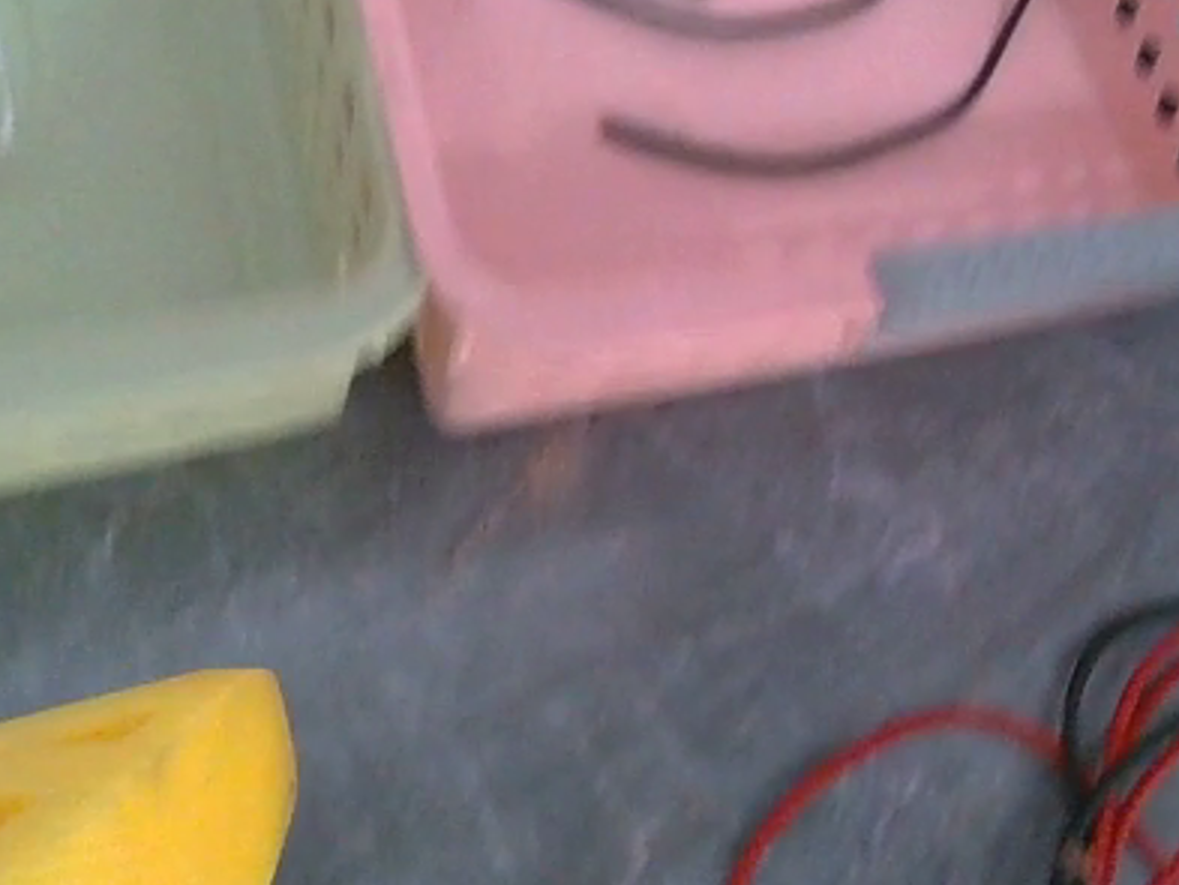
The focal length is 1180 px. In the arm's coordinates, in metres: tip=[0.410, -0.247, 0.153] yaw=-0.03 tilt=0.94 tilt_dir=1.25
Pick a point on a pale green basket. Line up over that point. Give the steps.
Pale green basket: pixel (172, 277)
Where the gripper would land: (488, 783)
Gap right in the picture: about -0.069 m
Gap up in the picture: about 0.090 m
Picture right, in the arm's axes = (cos(yaw), sin(yaw)) = (cos(-0.03), sin(-0.03)) = (1.000, -0.030)
Picture up, in the arm's axes = (-sin(yaw), cos(yaw)) = (0.030, 1.000)
Move = gap right * picture right + gap up * picture up = -0.069 * (1.000, -0.030) + 0.090 * (0.030, 1.000) = (-0.066, 0.092) m
New position = tip + move = (0.410, -0.247) + (-0.066, 0.092) = (0.344, -0.155) m
Length of the move = sqrt((-0.066)^2 + 0.092^2) = 0.113 m
Lined up before the move (within 0.02 m)? 0.113 >= 0.02, so no
